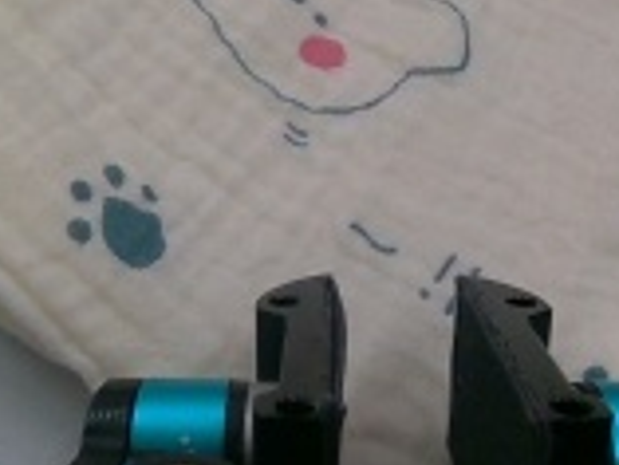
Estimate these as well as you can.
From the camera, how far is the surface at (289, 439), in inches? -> Looks like 3 inches.
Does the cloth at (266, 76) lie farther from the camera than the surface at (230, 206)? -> yep
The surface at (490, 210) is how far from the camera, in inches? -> Looks like 5 inches.
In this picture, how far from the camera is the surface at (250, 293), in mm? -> 102 millimetres.
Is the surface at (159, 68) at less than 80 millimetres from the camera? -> nope
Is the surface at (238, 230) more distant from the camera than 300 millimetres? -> nope
